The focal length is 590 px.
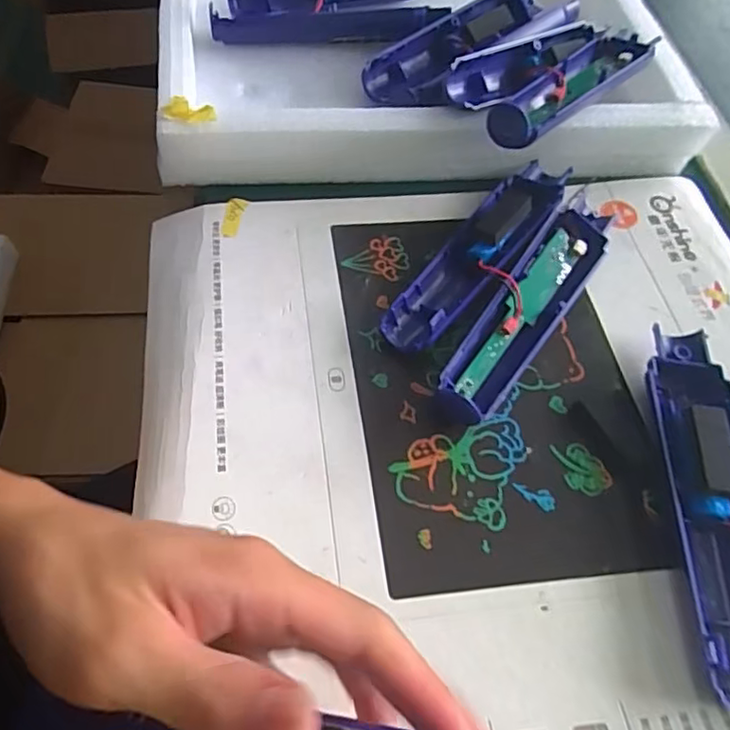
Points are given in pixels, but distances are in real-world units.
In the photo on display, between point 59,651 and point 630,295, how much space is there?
13.25 inches

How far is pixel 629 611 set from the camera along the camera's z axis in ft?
0.929

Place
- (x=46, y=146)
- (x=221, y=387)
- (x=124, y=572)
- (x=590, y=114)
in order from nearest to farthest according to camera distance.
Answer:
(x=124, y=572) → (x=221, y=387) → (x=590, y=114) → (x=46, y=146)

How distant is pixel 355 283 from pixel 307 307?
0.110 ft

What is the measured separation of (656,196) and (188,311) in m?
0.315

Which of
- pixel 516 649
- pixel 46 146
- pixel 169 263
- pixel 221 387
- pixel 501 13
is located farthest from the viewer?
pixel 46 146

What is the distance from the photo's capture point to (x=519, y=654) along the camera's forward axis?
0.269 m

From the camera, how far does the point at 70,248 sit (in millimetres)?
759

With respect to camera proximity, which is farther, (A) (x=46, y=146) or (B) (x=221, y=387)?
(A) (x=46, y=146)

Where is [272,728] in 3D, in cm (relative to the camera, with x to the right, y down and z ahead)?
(-2.2, 8.3, 14.4)

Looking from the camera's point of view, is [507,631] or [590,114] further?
[590,114]

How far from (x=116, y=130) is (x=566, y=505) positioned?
3.978ft

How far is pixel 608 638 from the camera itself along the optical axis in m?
0.277

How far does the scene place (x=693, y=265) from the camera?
0.381 metres

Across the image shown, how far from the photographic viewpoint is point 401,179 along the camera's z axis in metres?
0.391

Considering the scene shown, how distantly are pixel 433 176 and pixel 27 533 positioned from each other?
0.315 meters

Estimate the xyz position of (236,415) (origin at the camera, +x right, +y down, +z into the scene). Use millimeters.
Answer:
(-66, 25, 299)

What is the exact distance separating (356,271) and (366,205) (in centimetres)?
5.4

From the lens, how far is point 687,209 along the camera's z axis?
40.4 cm

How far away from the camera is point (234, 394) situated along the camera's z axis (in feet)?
0.998

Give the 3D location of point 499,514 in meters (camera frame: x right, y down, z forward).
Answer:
(0.062, 0.069, 0.296)

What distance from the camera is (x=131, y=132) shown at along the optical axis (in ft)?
3.856

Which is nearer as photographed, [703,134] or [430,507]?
[430,507]
